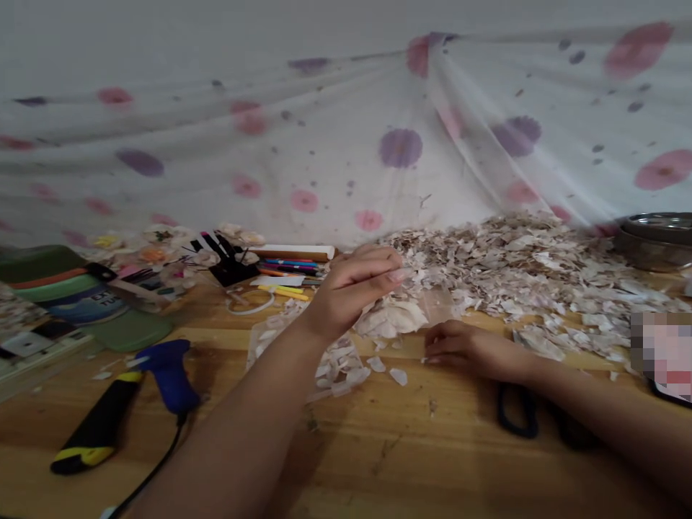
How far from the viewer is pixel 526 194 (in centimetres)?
42.9

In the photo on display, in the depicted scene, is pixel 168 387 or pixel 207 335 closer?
pixel 168 387

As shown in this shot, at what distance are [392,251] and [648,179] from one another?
2.079ft

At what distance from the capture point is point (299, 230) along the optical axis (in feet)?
2.24

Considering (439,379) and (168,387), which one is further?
(168,387)

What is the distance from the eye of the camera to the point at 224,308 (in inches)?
20.65

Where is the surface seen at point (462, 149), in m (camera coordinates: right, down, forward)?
(0.236, -0.297, 0.426)

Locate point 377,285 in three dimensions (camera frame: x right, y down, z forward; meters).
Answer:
(0.023, 0.024, 0.154)

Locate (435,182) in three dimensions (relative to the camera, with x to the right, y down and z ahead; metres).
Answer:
(0.205, -0.233, 0.485)

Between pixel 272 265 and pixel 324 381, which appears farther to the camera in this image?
pixel 272 265

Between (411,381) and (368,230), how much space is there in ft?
1.50

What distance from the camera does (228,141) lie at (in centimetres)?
54.9

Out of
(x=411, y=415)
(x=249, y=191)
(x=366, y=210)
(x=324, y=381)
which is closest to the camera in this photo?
(x=411, y=415)

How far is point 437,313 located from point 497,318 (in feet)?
0.33

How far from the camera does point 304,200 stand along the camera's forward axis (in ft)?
1.99

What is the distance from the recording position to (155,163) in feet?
2.11

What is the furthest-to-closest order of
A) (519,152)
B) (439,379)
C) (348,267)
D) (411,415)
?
(519,152), (439,379), (411,415), (348,267)

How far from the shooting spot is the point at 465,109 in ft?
1.24

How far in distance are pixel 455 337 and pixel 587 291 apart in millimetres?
303

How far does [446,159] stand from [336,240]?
38.6 cm

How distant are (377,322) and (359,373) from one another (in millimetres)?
228

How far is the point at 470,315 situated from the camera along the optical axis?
360mm

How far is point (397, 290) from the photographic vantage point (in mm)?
460
